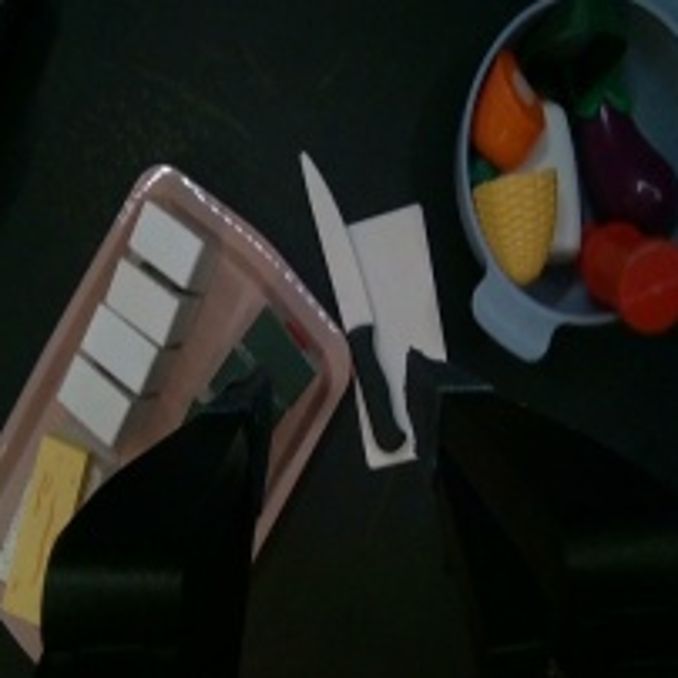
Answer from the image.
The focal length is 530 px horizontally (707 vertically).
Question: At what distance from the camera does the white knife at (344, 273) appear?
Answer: 11.7 in

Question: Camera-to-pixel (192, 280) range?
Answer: 10.6 in

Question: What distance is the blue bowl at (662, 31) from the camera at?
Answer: 9.9 in

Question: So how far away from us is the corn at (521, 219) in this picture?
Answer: 9.4 in

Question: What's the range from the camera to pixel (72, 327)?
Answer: 11.6 in

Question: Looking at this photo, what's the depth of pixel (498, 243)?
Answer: 9.7 in

